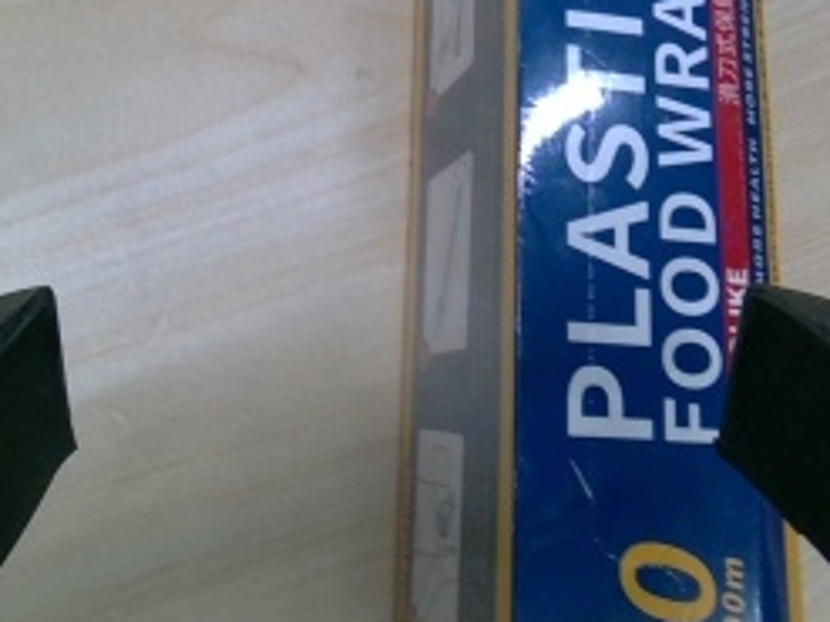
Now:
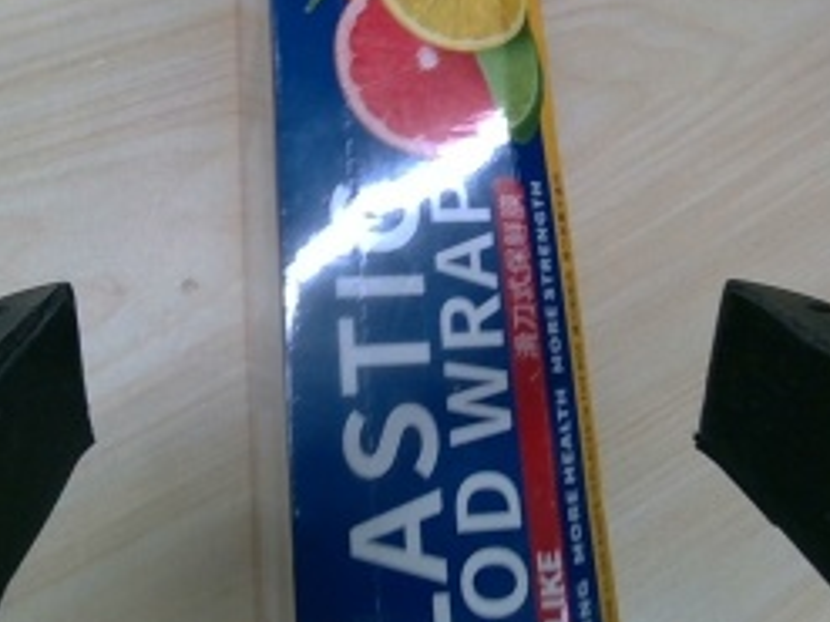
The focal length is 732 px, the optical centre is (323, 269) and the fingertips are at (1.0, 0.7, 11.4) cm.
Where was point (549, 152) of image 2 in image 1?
out of view
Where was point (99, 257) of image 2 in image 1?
[284, 34]
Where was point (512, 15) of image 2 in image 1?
out of view
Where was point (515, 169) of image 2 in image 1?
out of view
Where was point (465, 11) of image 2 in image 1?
out of view
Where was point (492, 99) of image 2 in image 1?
out of view
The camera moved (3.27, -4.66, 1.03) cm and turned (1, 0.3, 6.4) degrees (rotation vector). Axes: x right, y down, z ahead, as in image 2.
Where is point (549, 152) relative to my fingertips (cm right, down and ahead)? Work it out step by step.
In image 1: out of view, so can't triangulate
Estimated depth ~ 12.3 cm
Right of the camera = (x - centre x) * depth / focal length = (549 - 323) * 12.3 / 732 = 3.8 cm
Down from the camera = (y - centre y) * depth / focal length = (152 - 269) * 12.3 / 732 = -2.0 cm
From the fingertips = (right, down, depth) - fingertips = (3.8, -2.0, 12.3) - (1.0, 0.7, 11.4) = (2.8, -2.7, 0.9) cm
Between the fingers? no
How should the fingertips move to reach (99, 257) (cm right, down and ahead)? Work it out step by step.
In image 1: (284, 34)
Lens distortion: small
Corrected for the turn = (284, 34) rotated by (-1, -0.3, -6.4) degrees = (255, 54)
Shift in y = 54 - 257 = -203 px
Pixels from centre = 54 - 269 = -215 px
Depth = (focal length * move down - pixels from centre * move ahead) / shift = (732 * (-4.66) - (-215) * 1.03) / (-203) = (-3411.12 - (-221.45)) / (-203) = -3189.67 / (-203) = 15.7 cm
Right of the camera = (x - centre x) * depth / focal length = (99 - 323) * 15.7 / 732 = -4.8 cm
Down from the camera = (y - centre y) * depth / focal length = (257 - 269) * 15.7 / 732 = -0.3 cm
From the fingertips = (right, down, depth) - fingertips = (-4.8, -0.3, 15.7) - (1.0, 0.7, 11.4) = (-5.8, -1.0, 4.3) cm
Between the fingers? no
